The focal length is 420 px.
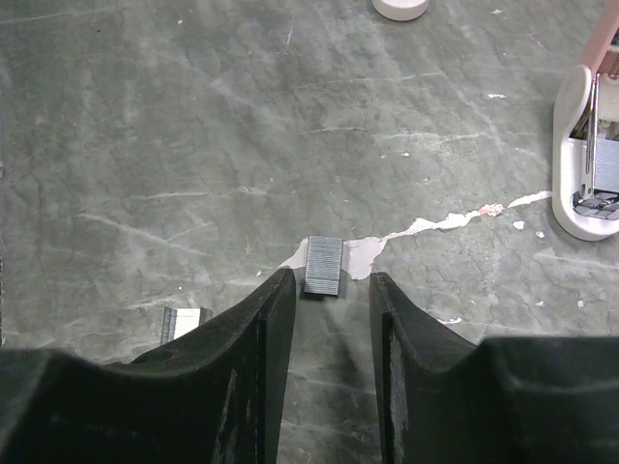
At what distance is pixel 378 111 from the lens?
0.17 metres

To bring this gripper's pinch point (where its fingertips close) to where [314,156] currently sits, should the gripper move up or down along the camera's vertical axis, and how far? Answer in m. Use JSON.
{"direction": "up", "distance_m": 0.049}

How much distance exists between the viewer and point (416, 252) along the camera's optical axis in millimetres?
155

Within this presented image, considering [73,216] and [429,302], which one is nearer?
[429,302]

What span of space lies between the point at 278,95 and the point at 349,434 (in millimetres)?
136

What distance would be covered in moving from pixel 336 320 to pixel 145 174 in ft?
0.32

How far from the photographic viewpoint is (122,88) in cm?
18.8

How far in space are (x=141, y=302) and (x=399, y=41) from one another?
153mm

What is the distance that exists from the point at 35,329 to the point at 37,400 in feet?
0.48

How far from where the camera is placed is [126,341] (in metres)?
0.15

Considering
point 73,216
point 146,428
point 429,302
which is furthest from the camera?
point 73,216

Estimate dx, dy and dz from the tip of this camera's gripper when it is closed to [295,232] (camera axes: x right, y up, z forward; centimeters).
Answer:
(-1.3, 1.8, 1.3)

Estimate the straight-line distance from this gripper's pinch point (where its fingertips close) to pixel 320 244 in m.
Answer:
0.01

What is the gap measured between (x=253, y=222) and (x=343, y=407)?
2.93 inches

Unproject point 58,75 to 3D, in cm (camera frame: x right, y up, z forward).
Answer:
(-10.9, 6.8, 19.3)

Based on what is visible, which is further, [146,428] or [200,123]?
[200,123]

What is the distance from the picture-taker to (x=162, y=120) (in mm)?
182

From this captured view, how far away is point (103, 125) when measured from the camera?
7.21 inches

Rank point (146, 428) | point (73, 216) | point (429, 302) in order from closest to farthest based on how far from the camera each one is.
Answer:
1. point (146, 428)
2. point (429, 302)
3. point (73, 216)

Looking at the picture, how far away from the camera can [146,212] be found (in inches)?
6.65

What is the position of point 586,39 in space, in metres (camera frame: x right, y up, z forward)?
(0.127, 0.089, 0.180)

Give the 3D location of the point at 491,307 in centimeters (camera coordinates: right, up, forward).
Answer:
(6.6, -2.8, 14.7)

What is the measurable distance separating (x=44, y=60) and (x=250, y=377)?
0.18 metres

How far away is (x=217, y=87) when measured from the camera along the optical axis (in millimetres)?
185

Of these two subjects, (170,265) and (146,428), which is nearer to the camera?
(146,428)

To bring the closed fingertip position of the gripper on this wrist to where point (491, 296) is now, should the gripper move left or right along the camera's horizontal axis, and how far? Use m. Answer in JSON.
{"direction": "right", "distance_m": 0.059}

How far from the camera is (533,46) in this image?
180 millimetres
